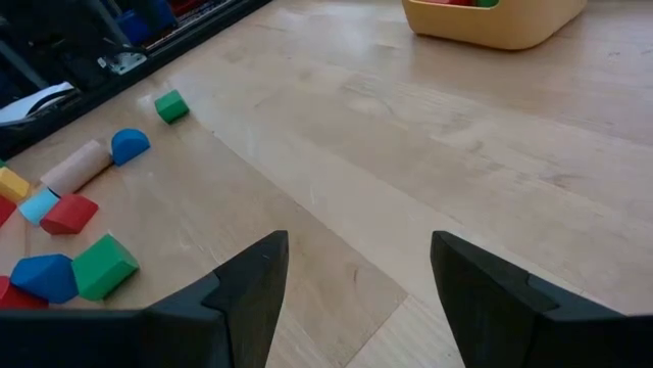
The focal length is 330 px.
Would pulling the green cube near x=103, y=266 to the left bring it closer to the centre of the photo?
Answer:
no
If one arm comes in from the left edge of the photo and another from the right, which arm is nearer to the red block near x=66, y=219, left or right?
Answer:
left
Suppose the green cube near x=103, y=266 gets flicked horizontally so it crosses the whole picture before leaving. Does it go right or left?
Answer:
right
